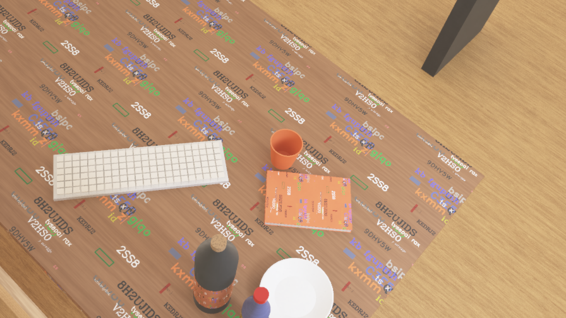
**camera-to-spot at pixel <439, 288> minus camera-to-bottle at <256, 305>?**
About 1.27 m

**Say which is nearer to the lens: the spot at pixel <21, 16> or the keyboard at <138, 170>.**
The keyboard at <138, 170>

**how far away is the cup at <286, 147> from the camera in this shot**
About 1.56 m

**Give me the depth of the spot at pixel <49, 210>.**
About 1.38 m

